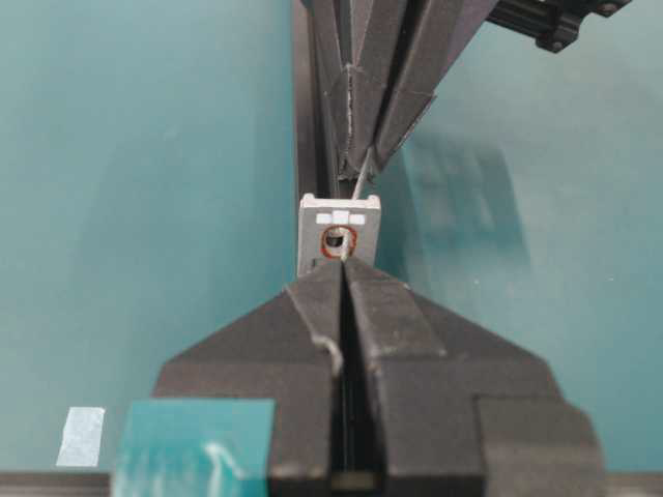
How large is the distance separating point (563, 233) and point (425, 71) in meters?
0.118

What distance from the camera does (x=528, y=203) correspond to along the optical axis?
0.838 ft

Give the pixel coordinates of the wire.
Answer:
(359, 181)

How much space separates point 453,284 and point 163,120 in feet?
0.437

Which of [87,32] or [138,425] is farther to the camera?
[87,32]

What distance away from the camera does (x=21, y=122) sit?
0.264 m

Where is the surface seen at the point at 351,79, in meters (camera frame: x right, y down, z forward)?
(0.006, -0.042, 0.159)

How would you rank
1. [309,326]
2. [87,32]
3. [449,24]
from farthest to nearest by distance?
1. [87,32]
2. [449,24]
3. [309,326]

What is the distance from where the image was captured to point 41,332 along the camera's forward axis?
204 millimetres

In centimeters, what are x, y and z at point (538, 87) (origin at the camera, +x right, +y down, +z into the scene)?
(9.5, -7.7, 30.5)

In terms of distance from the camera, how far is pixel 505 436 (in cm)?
7.1

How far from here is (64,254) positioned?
223 millimetres

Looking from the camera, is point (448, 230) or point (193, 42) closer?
point (448, 230)

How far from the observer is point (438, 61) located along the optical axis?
0.499ft

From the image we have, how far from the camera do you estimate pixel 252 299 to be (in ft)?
0.710

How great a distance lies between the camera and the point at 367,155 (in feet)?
0.552

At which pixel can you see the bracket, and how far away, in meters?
[339,233], 0.166 meters

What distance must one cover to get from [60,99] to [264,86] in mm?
84

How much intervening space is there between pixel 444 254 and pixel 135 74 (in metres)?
0.156
